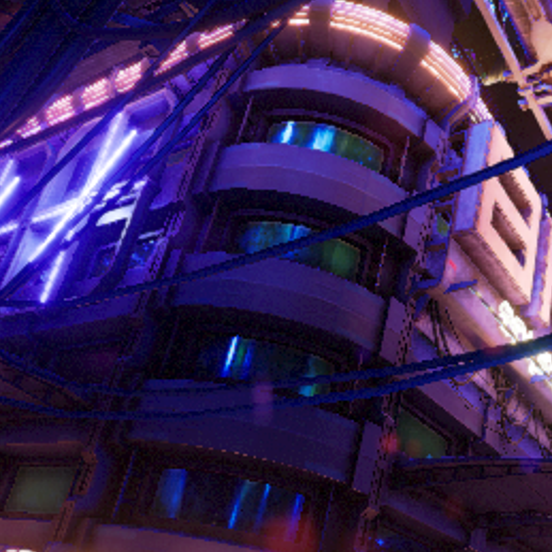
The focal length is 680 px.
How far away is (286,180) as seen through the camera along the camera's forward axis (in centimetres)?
1623

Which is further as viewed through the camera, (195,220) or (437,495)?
(195,220)

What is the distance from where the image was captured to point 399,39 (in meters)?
17.7

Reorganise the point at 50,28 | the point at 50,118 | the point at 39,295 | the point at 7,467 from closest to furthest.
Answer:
1. the point at 50,28
2. the point at 7,467
3. the point at 39,295
4. the point at 50,118

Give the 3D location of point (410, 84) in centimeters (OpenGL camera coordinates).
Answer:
(356, 482, -1830)

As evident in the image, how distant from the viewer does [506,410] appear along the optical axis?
17.9m

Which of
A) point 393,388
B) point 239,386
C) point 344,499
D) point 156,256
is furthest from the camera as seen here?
point 156,256

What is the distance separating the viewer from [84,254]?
63.6ft

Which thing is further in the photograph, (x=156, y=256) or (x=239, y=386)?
(x=156, y=256)

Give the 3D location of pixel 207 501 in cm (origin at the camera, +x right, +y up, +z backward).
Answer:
(-130, -443, -1340)

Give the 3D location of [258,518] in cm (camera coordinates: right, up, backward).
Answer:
(-34, -478, -1322)

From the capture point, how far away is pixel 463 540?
16456 millimetres

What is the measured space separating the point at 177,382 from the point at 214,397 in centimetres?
87

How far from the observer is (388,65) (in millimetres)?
18095

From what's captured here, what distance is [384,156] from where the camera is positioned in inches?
704

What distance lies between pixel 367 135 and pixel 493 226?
3884 mm

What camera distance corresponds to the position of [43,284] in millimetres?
18825

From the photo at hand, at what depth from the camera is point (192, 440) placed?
13350 mm

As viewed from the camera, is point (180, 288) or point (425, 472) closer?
point (425, 472)

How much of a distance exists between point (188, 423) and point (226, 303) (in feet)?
8.70

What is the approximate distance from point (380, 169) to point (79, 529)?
35.1 feet

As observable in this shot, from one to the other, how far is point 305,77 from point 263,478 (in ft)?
31.8

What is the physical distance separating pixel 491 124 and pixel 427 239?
333cm
